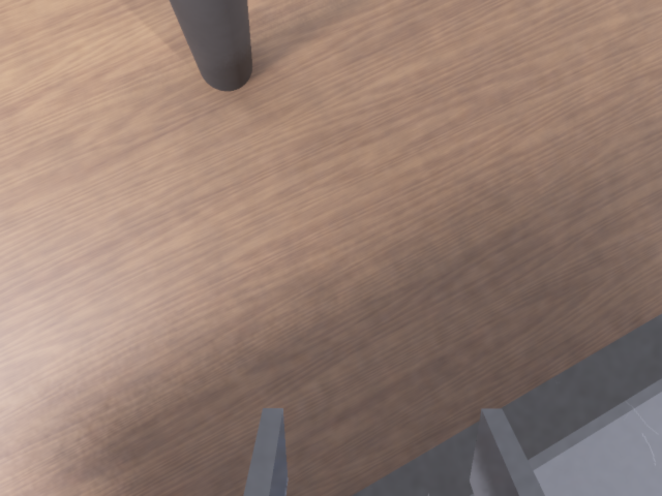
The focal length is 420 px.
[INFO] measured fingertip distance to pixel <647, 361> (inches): 4.2
